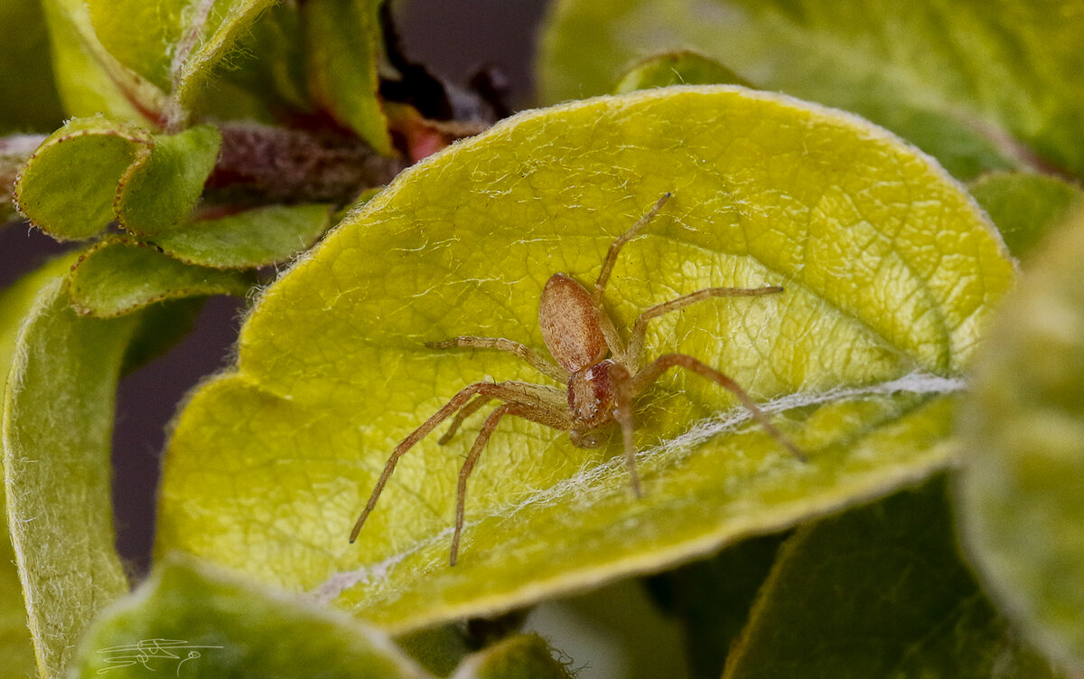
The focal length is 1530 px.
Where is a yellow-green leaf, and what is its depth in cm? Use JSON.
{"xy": [489, 276], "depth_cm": 4.3}
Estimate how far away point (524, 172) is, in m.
0.040
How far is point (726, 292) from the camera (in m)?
0.040
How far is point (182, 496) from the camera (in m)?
0.045
